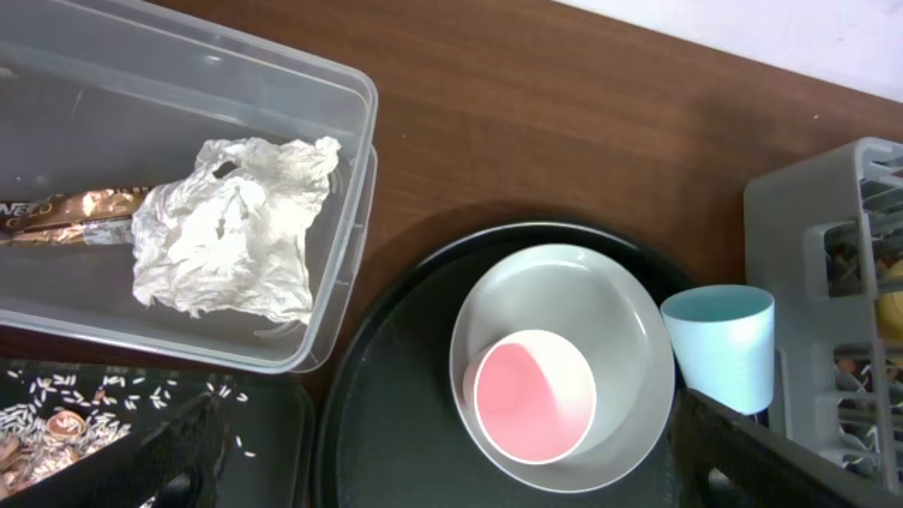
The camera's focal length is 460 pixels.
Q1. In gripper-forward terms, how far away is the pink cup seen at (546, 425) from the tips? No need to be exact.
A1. About 141 mm

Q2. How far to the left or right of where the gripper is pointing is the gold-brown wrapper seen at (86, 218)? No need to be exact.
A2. 239 mm to the left

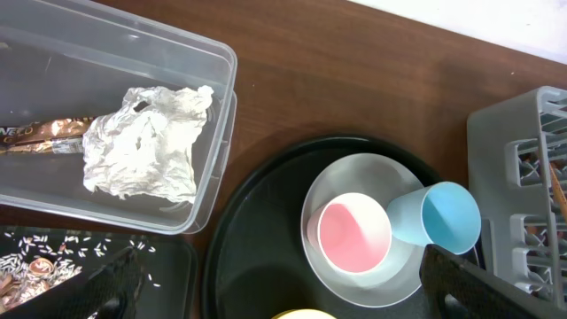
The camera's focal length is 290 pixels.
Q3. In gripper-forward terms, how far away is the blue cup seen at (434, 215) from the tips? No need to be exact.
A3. About 210 mm

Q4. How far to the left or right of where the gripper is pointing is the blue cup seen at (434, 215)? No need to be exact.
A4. 181 mm to the right

